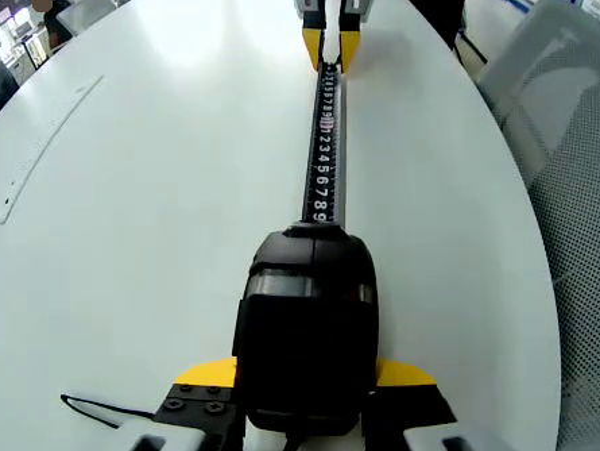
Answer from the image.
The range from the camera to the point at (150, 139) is twenty-five centimetres.
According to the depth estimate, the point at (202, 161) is twenty-three centimetres from the camera.
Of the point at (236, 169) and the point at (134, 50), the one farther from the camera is the point at (134, 50).
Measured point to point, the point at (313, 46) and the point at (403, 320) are twenty-seven centimetres apart.
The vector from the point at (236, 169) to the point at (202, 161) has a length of three centimetres.
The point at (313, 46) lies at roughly twenty-six centimetres from the camera.
